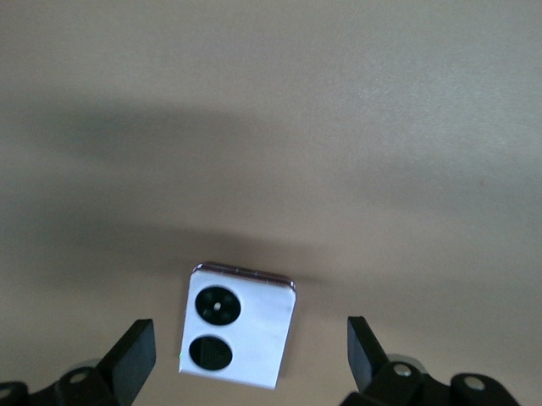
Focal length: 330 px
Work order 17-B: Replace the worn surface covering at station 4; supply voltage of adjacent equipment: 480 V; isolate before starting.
Report the depth value at the spot at pixel [427, 235]. Give it in m.
~0.214m
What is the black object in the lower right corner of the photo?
It is a finger of a robotic gripper.
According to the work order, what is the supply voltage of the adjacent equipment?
480 V
Checking: how far is the phone @ [238, 325] from my camera right now? Give it in m.
~0.219m
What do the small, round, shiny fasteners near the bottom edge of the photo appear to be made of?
Metal
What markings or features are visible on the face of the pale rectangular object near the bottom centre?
Its face has two large black circles, one above the other.
